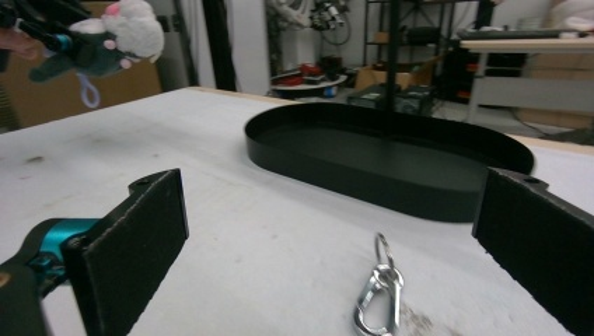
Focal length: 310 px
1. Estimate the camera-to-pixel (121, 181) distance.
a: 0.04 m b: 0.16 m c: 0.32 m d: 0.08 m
c
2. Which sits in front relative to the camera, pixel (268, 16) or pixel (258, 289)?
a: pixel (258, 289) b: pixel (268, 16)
a
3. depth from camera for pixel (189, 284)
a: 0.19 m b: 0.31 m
a
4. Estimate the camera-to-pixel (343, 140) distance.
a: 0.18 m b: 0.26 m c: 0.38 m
c
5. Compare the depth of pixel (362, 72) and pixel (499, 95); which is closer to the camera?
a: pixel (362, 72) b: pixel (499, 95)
b
